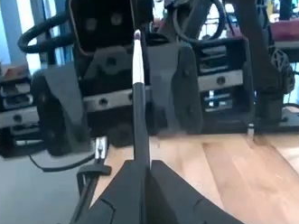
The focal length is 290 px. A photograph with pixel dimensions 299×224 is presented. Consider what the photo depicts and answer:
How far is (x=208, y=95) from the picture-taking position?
213 millimetres

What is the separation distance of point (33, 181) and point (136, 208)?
2218 mm

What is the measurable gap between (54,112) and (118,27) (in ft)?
0.247

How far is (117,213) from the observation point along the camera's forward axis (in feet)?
0.214

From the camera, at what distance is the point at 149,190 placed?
8.9 cm

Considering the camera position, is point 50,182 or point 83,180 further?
point 50,182

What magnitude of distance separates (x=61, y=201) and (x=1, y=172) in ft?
2.465

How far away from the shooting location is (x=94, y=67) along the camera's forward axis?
202 mm

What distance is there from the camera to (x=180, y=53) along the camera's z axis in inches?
7.27

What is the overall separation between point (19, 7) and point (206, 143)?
16.387 ft

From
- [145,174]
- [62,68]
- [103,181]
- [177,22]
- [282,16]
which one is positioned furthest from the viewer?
[282,16]

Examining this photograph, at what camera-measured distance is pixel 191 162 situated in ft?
1.819

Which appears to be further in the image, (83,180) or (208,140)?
(208,140)

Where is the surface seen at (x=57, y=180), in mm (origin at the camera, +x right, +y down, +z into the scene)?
(-673, 499, 2065)

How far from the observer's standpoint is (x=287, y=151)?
0.583 meters

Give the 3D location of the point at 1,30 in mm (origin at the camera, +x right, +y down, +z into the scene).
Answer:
(-2435, -1349, 4624)

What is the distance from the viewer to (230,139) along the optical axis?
2.121 feet
